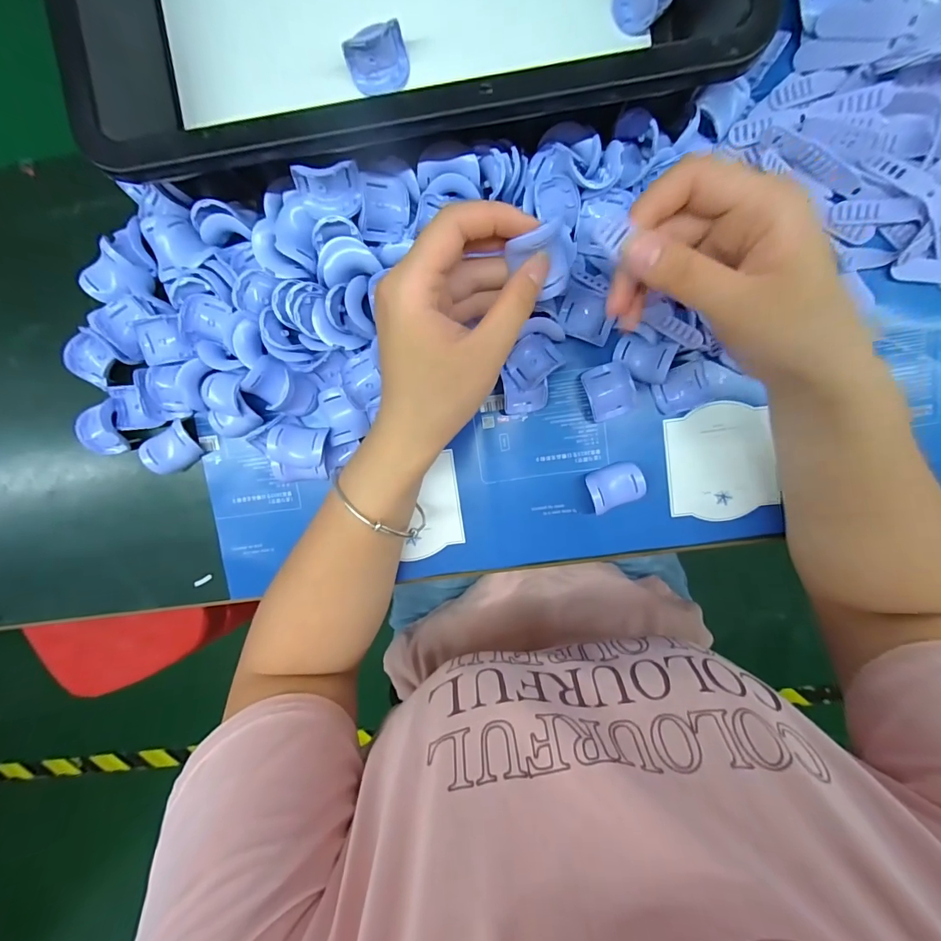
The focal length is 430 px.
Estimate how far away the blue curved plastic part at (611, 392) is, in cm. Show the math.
Endpoints: (601, 365), (618, 416)
Real span ≈ 3.7 cm
Span in pixels = √((618 - 601)² + (416 - 365)²) = 54 px
Distance from the camera = focal length · real span / span in pixels = 430 · 3.7 / 54 = 29.5 cm
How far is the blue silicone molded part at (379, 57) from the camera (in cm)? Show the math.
Endpoints: (370, 25), (390, 93)
Real span ≈ 4.3 cm
Span in pixels = √((390 - 370)² + (93 - 25)²) = 71 px
Distance from the camera = focal length · real span / span in pixels = 430 · 4.3 / 71 = 26.0 cm
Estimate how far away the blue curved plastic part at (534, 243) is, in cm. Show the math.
Endpoints: (529, 231), (561, 295)
Real span ≈ 3.6 cm
Span in pixels = √((561 - 529)² + (295 - 231)²) = 72 px
Distance from the camera = focal length · real span / span in pixels = 430 · 3.6 / 72 = 21.5 cm
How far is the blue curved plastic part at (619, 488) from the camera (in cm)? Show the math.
Endpoints: (589, 495), (644, 476)
Real span ≈ 4.0 cm
Span in pixels = √((644 - 589)² + (495 - 476)²) = 58 px
Distance from the camera = focal length · real span / span in pixels = 430 · 4.0 / 58 = 29.7 cm
